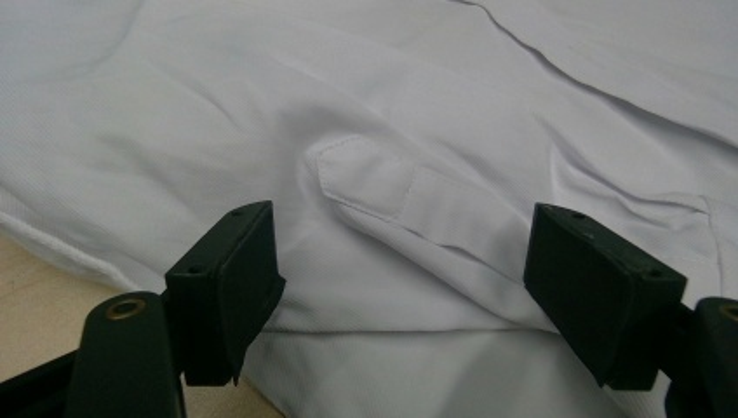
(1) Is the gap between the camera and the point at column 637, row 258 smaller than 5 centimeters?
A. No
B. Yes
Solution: A. No
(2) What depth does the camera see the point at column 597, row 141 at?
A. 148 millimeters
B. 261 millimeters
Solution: A. 148 millimeters
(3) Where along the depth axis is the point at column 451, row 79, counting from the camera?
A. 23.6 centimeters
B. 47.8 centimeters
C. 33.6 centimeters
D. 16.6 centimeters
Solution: D. 16.6 centimeters
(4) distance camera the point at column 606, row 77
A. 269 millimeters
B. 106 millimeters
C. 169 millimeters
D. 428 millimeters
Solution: C. 169 millimeters
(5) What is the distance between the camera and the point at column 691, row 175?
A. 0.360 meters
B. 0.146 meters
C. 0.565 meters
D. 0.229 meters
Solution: B. 0.146 meters
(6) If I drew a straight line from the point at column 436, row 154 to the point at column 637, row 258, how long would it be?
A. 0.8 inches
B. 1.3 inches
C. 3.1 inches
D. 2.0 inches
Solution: C. 3.1 inches
